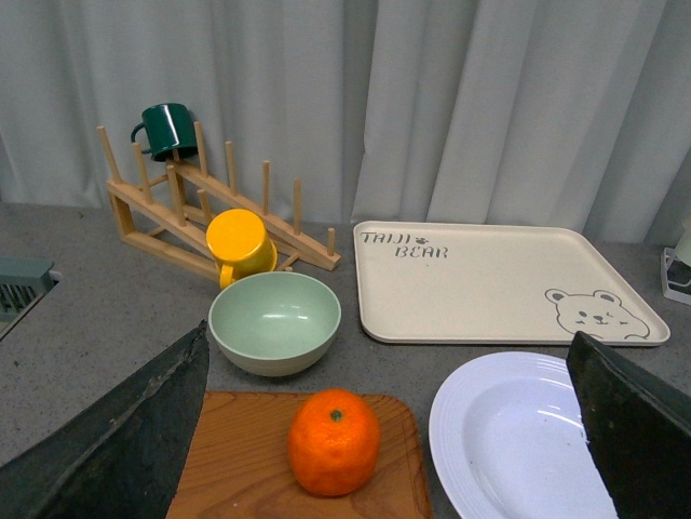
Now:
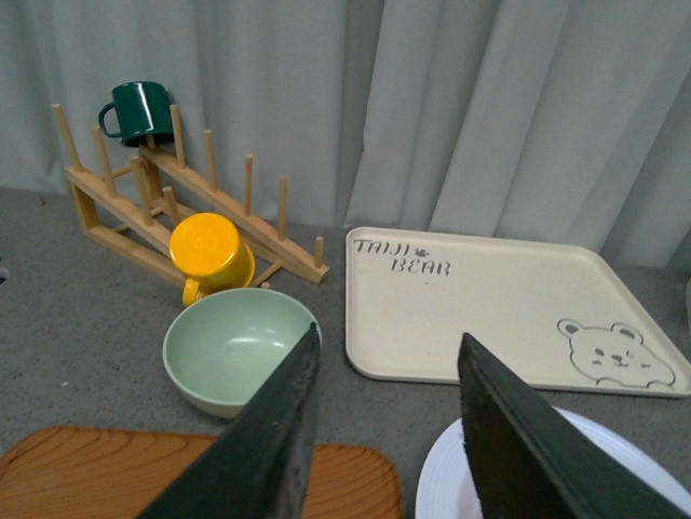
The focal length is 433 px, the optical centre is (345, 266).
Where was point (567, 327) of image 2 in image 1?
[554, 295]
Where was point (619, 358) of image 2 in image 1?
[600, 318]
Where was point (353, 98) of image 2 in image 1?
[353, 107]
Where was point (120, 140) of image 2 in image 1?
[150, 155]
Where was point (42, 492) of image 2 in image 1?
hidden
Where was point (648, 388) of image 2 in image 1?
[625, 340]
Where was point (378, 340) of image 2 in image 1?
[388, 312]
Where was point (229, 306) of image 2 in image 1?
[259, 287]
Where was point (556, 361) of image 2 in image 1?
[545, 323]
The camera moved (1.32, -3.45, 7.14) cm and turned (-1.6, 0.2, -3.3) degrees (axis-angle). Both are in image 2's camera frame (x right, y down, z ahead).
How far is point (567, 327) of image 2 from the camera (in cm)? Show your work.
Match in image 1: (554, 295)
Lens distortion: small
Without the rotation = (554, 295) rotated by (1.6, -0.2, 3.3) degrees = (550, 295)
Parallax in y = 295 - 327 = -32 px
Pixels from centre = 295 - 266 = 29 px
Depth = (focal length * move down - pixels from centre * move ahead) / parallax = (433 * (-3.45) - 29 * 7.14) / (-32) = (-1493.85 - 207.06) / (-32) = -1700.91 / (-32) = 53.2 cm
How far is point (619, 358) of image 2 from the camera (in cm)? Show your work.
Match in image 1: (600, 318)
Lens distortion: small
Without the rotation = (600, 318) rotated by (1.6, -0.2, 3.3) degrees = (594, 320)
Parallax in y = 320 - 358 = -38 px
Pixels from centre = 320 - 266 = 54 px
Depth = (focal length * move down - pixels from centre * move ahead) / parallax = (433 * (-3.45) - 54 * 7.14) / (-38) = (-1493.85 - 385.56) / (-38) = -1879.41 / (-38) = 49.5 cm
